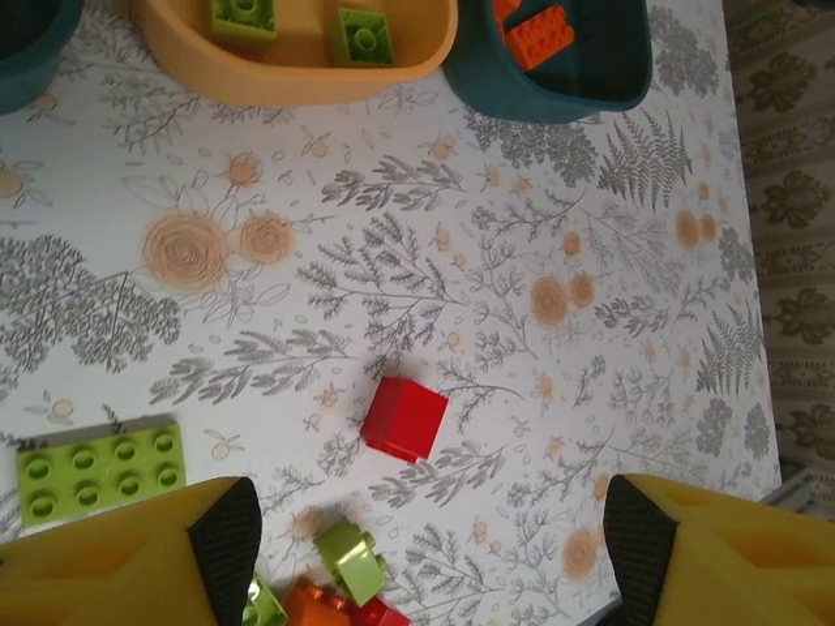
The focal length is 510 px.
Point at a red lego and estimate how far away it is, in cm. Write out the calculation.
Pixel: (405, 416)
Edge pixels: (390, 454), (417, 385)
Span in the image = sqrt((417 - 390)^2 + (454 - 385)^2) = 74 px
True span: about 4.3 cm
Distance from the camera = focal length * true span / span in the image = 510 * 4.3 / 74 = 29.6 cm
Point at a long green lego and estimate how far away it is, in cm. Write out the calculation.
Pixel: (358, 33)
Edge pixels: (329, 38), (389, 36)
Span in the image = sqrt((389 - 329)^2 + (38 - 36)^2) = 60 px
True span: about 3.6 cm
Distance from the camera = focal length * true span / span in the image = 510 * 3.6 / 60 = 30.6 cm
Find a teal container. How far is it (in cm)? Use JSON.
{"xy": [602, 72], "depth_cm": 40.6}
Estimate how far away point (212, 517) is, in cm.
7.6
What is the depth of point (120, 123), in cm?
24.6
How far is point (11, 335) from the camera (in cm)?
21.9
